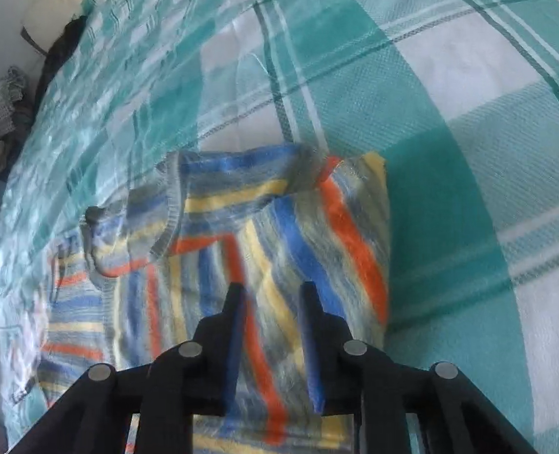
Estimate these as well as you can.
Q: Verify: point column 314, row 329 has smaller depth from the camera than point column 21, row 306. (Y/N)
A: Y
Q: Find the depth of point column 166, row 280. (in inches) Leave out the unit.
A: 8.0
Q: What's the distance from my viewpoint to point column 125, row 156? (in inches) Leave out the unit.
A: 11.7
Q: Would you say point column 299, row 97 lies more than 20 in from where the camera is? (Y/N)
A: N
